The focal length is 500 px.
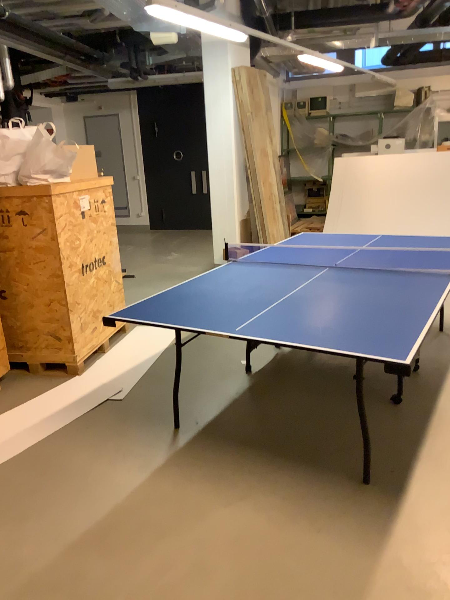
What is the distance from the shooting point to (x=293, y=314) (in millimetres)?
2400

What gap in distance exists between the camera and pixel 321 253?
3512 millimetres

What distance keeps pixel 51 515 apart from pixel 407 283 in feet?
7.07

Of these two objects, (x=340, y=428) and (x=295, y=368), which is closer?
(x=340, y=428)

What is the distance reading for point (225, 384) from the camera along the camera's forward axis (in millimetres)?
3430

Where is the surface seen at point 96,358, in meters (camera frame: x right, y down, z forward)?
(-1.03, 0.53, 4.01)

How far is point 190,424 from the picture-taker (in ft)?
9.56

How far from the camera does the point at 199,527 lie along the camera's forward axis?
211 cm

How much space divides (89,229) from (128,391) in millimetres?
1301

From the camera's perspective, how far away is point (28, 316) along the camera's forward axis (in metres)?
3.64

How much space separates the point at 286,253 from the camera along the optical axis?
3.64 metres

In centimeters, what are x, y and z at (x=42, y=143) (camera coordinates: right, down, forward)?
(-123, -102, 336)

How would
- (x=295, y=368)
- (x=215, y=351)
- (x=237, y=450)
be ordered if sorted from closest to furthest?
(x=237, y=450) < (x=295, y=368) < (x=215, y=351)

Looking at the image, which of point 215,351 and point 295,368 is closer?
point 295,368

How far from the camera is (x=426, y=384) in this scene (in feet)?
10.3

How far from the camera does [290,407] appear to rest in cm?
304

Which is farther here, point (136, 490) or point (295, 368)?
point (295, 368)

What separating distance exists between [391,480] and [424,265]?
4.47 ft

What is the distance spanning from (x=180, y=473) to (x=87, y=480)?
46cm

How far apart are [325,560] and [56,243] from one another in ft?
8.31

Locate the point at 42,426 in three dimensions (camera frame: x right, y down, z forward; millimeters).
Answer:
(-1083, 793, 2959)

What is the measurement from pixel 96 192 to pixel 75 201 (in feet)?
0.95

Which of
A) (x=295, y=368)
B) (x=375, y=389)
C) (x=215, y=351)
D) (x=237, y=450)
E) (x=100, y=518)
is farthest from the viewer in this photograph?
(x=215, y=351)
